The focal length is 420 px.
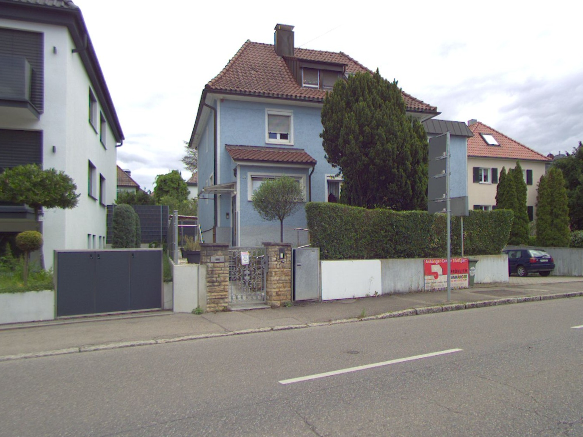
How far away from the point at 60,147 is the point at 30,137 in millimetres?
896

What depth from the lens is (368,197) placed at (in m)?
14.7

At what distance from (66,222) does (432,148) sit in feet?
34.4

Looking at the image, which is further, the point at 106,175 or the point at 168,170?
the point at 168,170

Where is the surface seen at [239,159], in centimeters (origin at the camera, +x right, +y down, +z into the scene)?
(-206, -222, 1644)

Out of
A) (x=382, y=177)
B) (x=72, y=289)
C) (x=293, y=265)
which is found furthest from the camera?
(x=382, y=177)

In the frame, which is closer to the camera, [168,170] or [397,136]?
[397,136]

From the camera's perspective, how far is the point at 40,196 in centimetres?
893

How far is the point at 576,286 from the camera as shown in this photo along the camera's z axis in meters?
13.4

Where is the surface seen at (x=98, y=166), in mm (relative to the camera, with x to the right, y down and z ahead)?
(-8482, -2192, 18211)

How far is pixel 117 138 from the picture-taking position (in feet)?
80.9

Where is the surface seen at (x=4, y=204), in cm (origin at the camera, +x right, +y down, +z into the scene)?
(-702, -33, 1005)

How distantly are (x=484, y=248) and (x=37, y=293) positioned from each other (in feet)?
46.6

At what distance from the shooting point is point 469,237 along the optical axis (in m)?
14.8

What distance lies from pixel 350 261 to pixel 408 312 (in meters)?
2.35

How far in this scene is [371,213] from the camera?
11.3 meters

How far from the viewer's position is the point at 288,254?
32.3ft

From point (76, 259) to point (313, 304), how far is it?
496 cm

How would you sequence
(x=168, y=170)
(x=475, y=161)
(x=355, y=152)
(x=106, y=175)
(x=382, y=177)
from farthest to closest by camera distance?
(x=168, y=170), (x=475, y=161), (x=106, y=175), (x=382, y=177), (x=355, y=152)

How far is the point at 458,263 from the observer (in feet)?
43.1

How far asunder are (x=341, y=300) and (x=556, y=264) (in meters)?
17.5

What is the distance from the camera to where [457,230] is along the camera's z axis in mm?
14395

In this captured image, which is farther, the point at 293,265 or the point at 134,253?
the point at 293,265
